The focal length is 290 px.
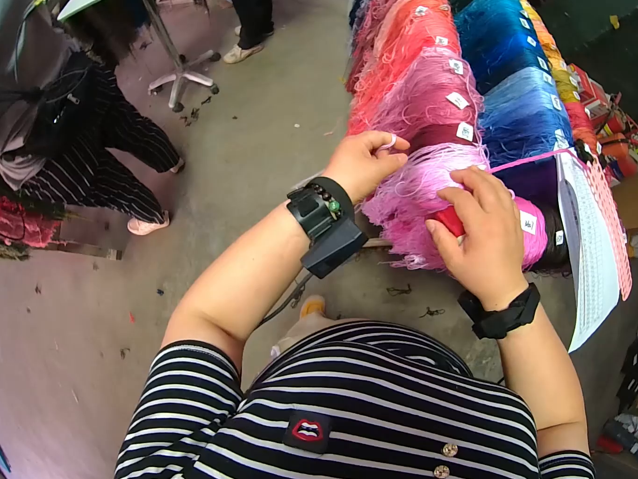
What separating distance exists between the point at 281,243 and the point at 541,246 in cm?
32.3

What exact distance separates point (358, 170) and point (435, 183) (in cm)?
9.4

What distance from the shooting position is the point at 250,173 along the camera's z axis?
1354mm

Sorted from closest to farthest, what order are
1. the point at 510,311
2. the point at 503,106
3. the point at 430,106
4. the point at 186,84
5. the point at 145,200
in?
the point at 510,311, the point at 430,106, the point at 503,106, the point at 145,200, the point at 186,84

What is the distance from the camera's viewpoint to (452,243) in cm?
28.1

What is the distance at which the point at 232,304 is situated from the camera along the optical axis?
11.32 inches

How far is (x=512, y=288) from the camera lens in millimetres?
246

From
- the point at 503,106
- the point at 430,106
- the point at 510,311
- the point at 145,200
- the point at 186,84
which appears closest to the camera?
the point at 510,311

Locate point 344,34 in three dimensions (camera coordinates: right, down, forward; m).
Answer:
(0.160, -1.586, 1.808)

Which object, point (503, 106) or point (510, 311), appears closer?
point (510, 311)

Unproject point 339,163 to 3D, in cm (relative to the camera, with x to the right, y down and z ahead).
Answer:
(2.3, -8.6, 32.1)

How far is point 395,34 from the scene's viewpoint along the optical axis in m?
0.47

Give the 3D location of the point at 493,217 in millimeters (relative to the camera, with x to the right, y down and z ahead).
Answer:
(173, -23, 249)

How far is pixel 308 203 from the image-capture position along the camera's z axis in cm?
30.7

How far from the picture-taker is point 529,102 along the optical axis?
1.167 feet

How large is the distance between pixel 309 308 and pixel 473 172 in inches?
43.50

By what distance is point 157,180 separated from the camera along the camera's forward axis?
1323 mm

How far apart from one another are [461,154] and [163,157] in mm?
1154

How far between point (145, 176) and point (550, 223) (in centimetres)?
164.3

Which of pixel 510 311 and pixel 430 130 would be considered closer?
pixel 510 311

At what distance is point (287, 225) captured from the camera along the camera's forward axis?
1.001 feet

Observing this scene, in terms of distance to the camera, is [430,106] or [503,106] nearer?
[430,106]

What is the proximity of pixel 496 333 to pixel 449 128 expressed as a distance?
0.830 feet
